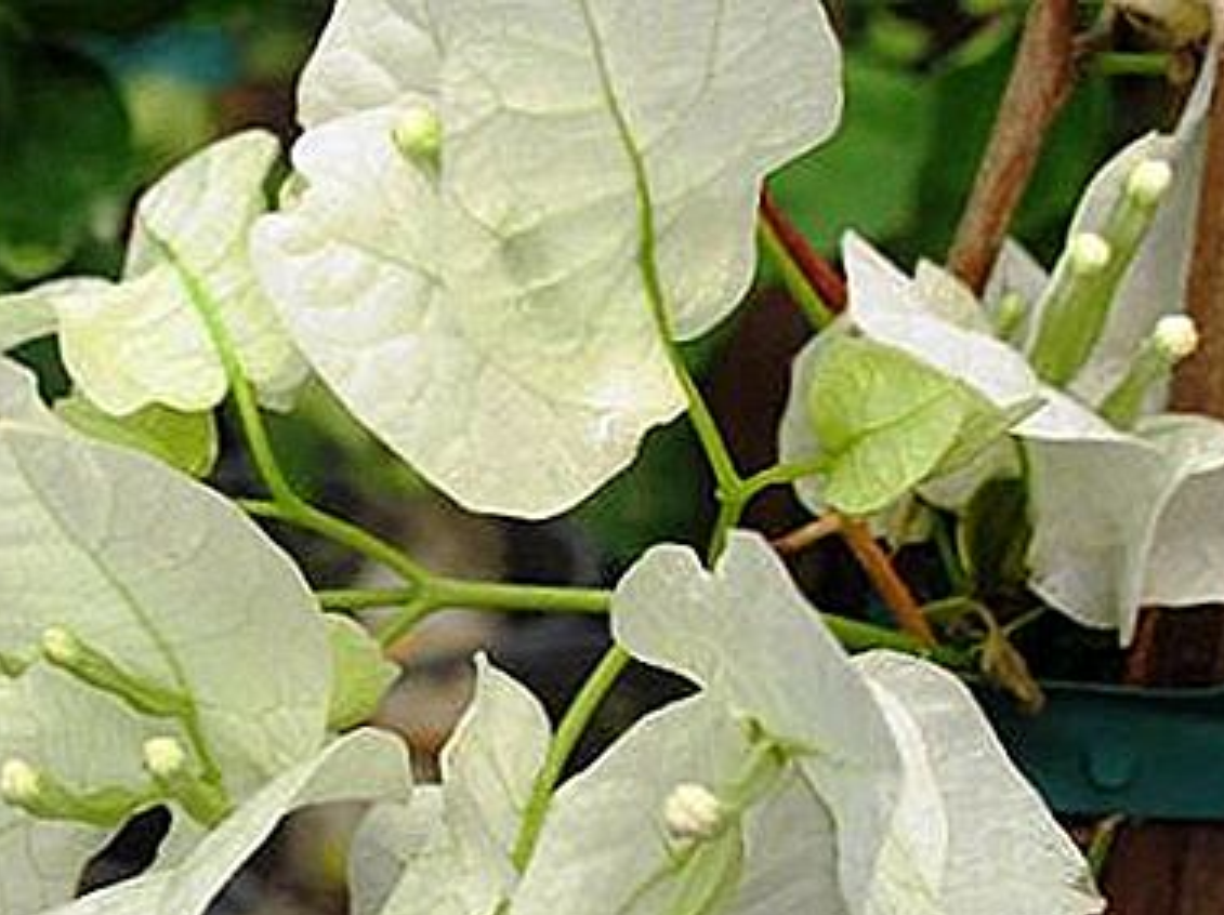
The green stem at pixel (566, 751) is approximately 2 millimeters in width.
